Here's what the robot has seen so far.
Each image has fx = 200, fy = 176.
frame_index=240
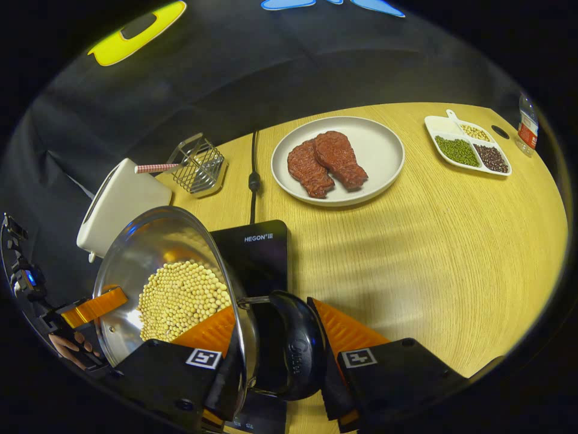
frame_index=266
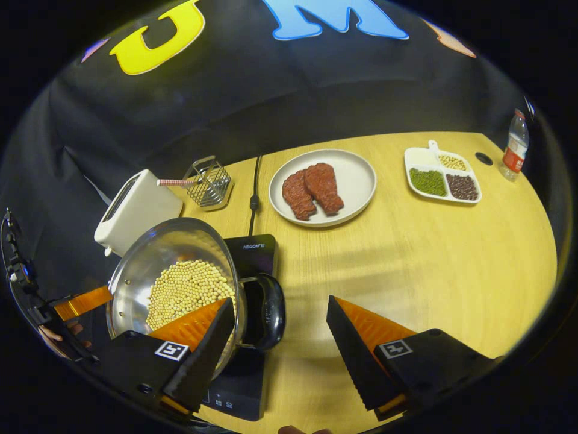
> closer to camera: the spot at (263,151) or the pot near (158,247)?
The pot near (158,247).
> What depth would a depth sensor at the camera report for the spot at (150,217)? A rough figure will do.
About 356 mm.
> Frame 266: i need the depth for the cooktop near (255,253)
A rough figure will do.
About 256 mm.
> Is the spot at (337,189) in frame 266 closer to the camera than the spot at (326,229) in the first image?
No.
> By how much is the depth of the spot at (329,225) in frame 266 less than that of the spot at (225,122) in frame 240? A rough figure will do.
107 mm.
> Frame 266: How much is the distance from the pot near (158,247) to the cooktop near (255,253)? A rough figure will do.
About 169 mm.
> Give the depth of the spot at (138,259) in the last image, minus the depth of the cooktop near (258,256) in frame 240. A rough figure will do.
63 mm.
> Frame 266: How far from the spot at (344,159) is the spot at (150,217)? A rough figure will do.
About 454 mm.
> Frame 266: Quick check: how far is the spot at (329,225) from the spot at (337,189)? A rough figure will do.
About 97 mm.
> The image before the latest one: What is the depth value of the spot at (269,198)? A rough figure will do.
About 295 mm.
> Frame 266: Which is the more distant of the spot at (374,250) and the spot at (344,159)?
The spot at (344,159).
